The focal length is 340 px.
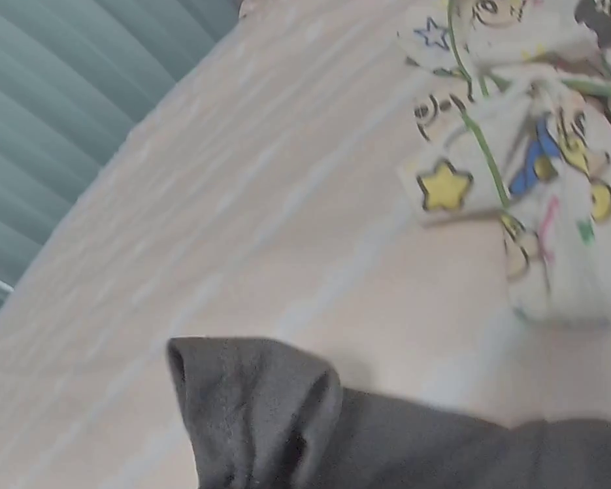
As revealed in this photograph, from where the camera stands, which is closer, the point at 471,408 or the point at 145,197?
the point at 471,408

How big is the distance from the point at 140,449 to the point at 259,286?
128 millimetres

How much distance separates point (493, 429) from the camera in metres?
0.096

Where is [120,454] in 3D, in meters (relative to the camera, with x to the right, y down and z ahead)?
(-0.116, 0.136, 0.169)

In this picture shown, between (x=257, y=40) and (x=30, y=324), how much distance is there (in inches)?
25.88

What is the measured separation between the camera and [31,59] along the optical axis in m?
0.856

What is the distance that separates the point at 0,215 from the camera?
3.087 feet

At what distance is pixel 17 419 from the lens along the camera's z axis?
0.280 m

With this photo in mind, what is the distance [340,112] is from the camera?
0.921ft

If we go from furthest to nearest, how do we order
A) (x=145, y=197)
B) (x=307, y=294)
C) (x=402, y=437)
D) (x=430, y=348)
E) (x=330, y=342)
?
(x=145, y=197) → (x=307, y=294) → (x=330, y=342) → (x=430, y=348) → (x=402, y=437)

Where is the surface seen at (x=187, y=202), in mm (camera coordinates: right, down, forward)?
(-118, -47, 340)

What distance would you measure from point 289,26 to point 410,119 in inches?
16.39

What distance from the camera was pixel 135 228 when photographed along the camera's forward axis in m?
0.389

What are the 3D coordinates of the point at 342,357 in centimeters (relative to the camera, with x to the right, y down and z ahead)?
(1.8, 4.9, 14.8)

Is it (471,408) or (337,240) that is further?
(337,240)

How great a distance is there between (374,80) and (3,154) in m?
1.255

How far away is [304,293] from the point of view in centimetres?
18.3

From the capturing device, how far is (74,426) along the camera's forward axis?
212 millimetres

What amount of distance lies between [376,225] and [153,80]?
4.076 ft

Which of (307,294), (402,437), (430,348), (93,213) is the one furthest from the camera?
(93,213)

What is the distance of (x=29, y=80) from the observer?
2.867 ft

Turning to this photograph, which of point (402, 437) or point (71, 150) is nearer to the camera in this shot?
point (402, 437)

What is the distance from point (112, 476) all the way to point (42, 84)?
4.178 ft
